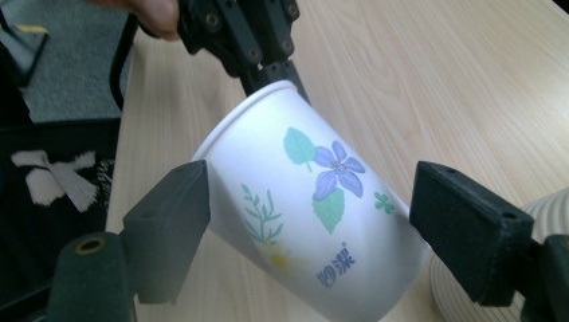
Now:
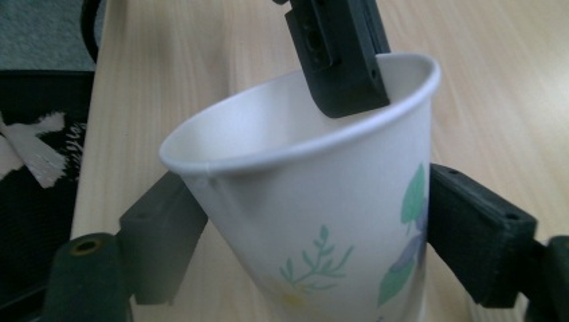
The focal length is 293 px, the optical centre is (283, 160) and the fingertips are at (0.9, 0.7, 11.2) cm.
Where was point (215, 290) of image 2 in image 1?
[214, 280]
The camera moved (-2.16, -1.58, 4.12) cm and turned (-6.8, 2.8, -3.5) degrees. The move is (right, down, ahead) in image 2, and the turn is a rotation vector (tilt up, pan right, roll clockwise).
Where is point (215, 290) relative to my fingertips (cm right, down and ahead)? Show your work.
Same point in image 1: (214, 280)
Lens distortion: small
Without the rotation = (214, 280) rotated by (6.8, -2.8, 3.5) degrees = (196, 238)
Shift in y = 238 - 290 = -52 px
Pixels from centre = 238 - 160 = 78 px
Depth = (focal length · move down - pixels from centre · move ahead) / shift = (293 · (-1.58) - 78 · 4.12) / (-52) = (-462.94 - 321.36) / (-52) = -784.3 / (-52) = 15.1 cm
Right of the camera = (x - centre x) · depth / focal length = (215 - 283) · 15.1 / 293 = -3.5 cm
Down from the camera = (y - centre y) · depth / focal length = (290 - 160) · 15.1 / 293 = 6.7 cm
Offset = (right, down, depth) - fingertips = (-3.5, 6.7, 15.1) - (0.9, 0.7, 11.2) = (-4.4, 6.0, 3.9) cm
Would closing now pinch that exact spot? no
